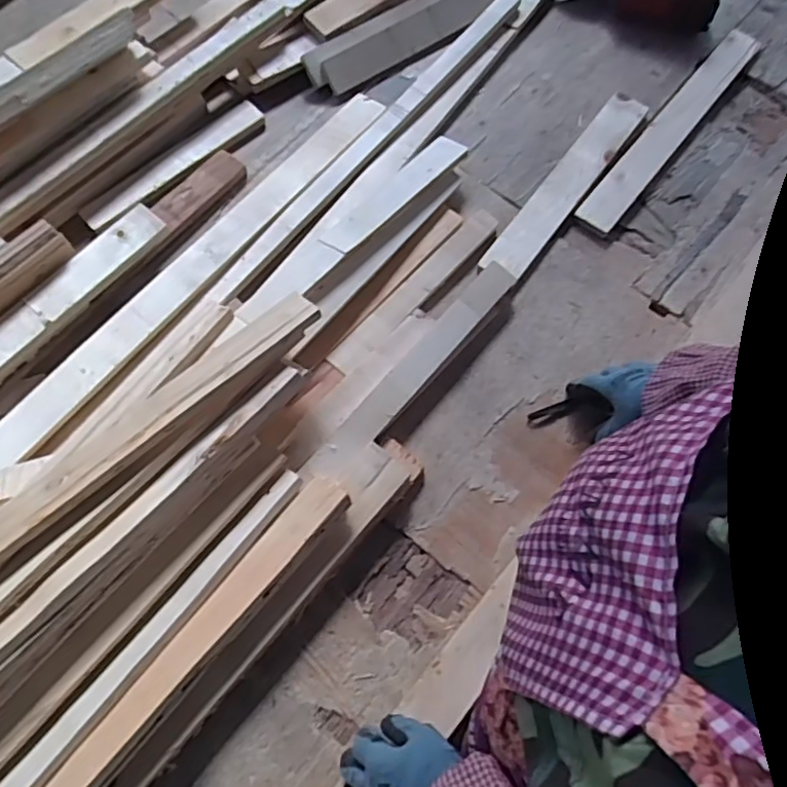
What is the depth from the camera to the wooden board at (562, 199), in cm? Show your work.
Edges: (633, 99), (501, 267)
Real size parallel to the image plane ≈ 29.8 cm
Apparent size = √((633 - 501)² + (267 - 99)²) = 214 px
Focal length ≈ 630 px
Depth = focal length × real size / apparent size = 630 × 29.8 / 214 = 87.7 cm
